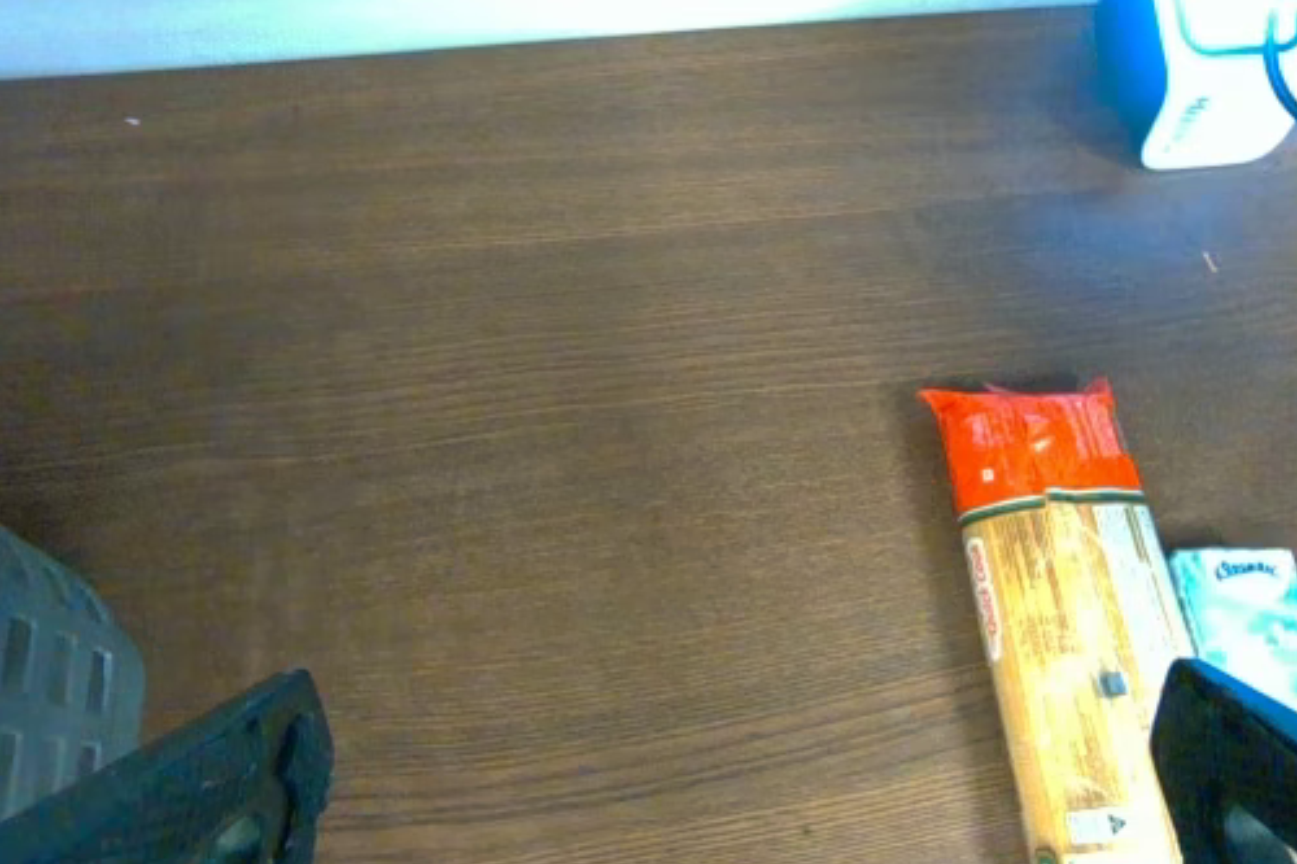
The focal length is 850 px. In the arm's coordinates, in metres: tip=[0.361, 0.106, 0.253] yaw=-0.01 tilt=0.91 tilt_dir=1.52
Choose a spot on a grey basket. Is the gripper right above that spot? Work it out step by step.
Grey basket: at (27, 660)
Going straight down, the gripper lands at: (711, 795)
Gap right in the image ≈ -0.214 m
Gap up in the image ≈ 0.033 m
Image right, in the arm's axes = (cos(yaw), sin(yaw)) = (cos(-0.01), sin(-0.01)) = (1.000, -0.010)
Image up, in the arm's axes = (-sin(yaw), cos(yaw)) = (0.010, 1.000)
Move = gap right × image right + gap up × image up = -0.214 × (1.000, -0.010) + 0.033 × (0.010, 1.000) = (-0.214, 0.035) m
Goal = tip + move = (0.361, 0.106) + (-0.214, 0.035) = (0.147, 0.141) m
Length of the move = √((-0.214)² + 0.035²) = 0.217 m
Lined up (within 0.02 m)? 0.217 ≥ 0.02, so no
